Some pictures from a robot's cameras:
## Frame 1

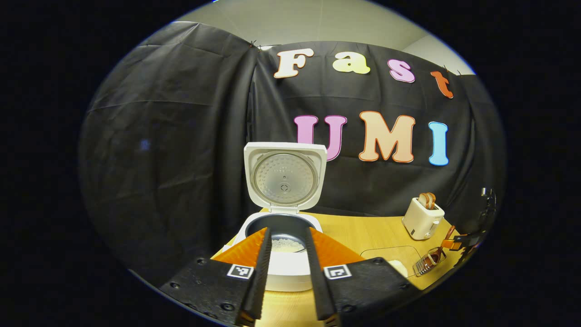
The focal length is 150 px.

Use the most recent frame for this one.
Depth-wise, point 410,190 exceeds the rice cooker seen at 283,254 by 0.371 meters.
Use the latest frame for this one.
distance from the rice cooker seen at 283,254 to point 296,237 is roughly 0.215 meters
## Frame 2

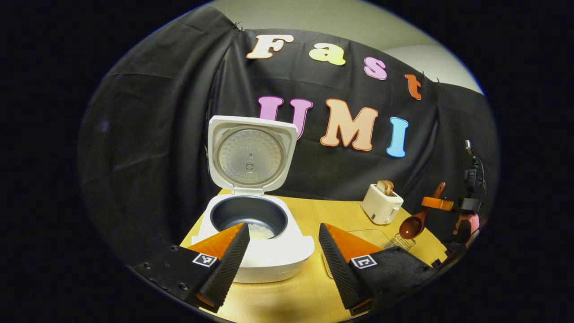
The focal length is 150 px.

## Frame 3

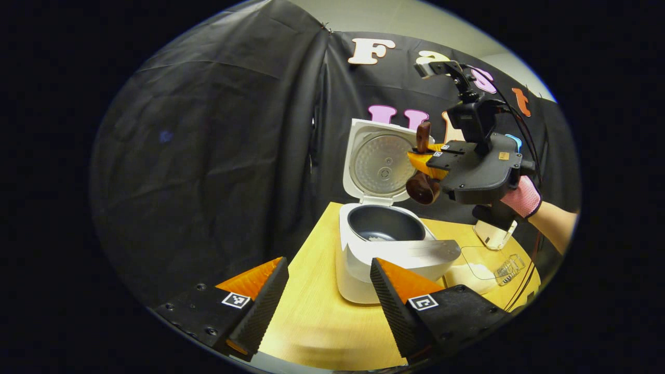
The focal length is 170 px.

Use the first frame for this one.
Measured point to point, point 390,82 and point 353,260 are 0.916 meters apart.
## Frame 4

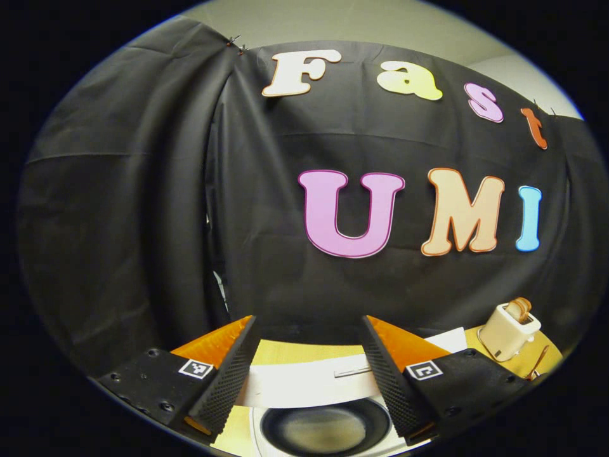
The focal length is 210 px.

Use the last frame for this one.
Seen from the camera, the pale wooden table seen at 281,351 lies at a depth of 0.498 meters.
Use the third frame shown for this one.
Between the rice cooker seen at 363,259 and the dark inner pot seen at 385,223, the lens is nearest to the rice cooker.
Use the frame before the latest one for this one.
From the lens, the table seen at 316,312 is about 0.250 meters away.
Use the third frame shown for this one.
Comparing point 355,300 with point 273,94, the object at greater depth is point 273,94.
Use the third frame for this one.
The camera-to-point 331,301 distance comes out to 0.283 meters.
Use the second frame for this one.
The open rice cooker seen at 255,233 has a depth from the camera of 0.384 meters.
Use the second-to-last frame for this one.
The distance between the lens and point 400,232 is 0.432 meters.
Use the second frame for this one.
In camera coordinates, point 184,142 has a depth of 0.570 meters.
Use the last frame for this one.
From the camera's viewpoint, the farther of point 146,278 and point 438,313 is point 438,313.
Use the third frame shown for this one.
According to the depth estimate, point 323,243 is 0.485 meters from the camera.
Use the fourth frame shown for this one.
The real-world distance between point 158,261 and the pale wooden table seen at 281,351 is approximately 0.447 meters.
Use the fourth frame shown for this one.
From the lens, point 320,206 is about 0.570 meters away.
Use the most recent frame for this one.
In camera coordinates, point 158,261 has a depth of 0.404 meters.
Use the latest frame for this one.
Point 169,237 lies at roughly 0.441 meters from the camera.
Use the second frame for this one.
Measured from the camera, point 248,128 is 0.331 meters away.
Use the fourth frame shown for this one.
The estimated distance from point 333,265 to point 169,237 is 0.470 meters.
